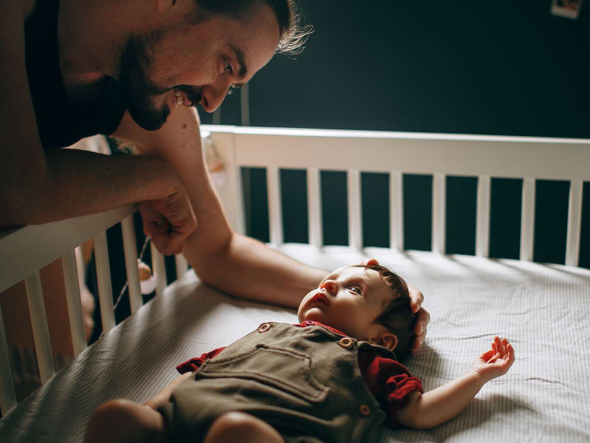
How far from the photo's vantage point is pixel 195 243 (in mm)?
1503

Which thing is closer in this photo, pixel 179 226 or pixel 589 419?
pixel 589 419

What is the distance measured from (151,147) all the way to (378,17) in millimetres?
1108

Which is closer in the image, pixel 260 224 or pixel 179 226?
pixel 179 226

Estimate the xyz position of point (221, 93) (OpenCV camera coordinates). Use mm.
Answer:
(-127, -223, 1181)

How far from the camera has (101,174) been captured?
117 centimetres

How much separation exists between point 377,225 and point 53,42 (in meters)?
1.53

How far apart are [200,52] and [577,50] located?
1.36m

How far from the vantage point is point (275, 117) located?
2412 mm

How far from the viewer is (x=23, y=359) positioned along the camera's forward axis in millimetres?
1668

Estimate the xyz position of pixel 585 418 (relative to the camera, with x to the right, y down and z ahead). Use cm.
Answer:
(46, 31, 102)

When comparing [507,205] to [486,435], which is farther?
[507,205]

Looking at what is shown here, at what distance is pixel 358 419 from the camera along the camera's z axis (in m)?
0.97

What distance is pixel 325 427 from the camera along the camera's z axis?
0.91m

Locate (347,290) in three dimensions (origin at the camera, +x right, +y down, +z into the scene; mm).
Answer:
(91, 120, 1163)

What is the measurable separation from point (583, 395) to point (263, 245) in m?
0.75

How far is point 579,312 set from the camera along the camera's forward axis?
1345 mm

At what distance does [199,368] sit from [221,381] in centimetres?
7

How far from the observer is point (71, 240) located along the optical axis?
4.11ft

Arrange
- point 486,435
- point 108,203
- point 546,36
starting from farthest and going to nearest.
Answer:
point 546,36 → point 108,203 → point 486,435

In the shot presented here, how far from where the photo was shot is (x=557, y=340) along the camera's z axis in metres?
1.25

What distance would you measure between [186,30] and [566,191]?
150 cm

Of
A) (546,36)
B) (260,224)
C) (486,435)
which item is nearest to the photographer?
(486,435)
